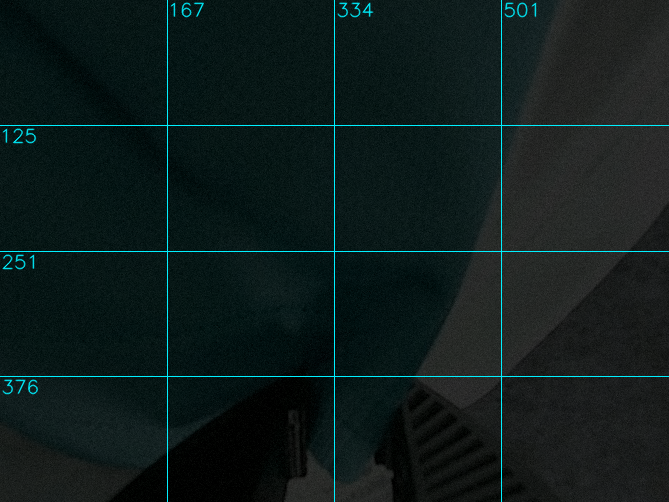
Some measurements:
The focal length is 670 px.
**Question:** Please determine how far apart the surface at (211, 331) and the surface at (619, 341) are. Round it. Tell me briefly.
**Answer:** The distance of the surface at (211, 331) from the surface at (619, 341) is about 0.08 m.

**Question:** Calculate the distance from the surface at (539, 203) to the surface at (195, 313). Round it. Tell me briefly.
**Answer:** The real-world distance between the surface at (539, 203) and the surface at (195, 313) is approximately 0.06 m.

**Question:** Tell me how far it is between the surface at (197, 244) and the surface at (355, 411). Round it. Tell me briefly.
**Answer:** The 3D distance between the surface at (197, 244) and the surface at (355, 411) comes to 0.04 m.

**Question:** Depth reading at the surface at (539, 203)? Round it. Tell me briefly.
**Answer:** From the viewpoint of this photo, the surface at (539, 203) is 0.12 m away.

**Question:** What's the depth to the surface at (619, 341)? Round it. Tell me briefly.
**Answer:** Looking through the camera, the surface at (619, 341) is about 0.13 m away.

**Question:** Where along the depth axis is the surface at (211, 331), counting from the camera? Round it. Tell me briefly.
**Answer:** The surface at (211, 331) is at a depth of 0.12 m.

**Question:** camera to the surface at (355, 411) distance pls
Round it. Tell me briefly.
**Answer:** Relative to the camera, the surface at (355, 411) sits at a depth of 0.12 m.

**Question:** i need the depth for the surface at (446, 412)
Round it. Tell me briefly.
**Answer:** From the viewpoint of this photo, the surface at (446, 412) is 0.11 m away.

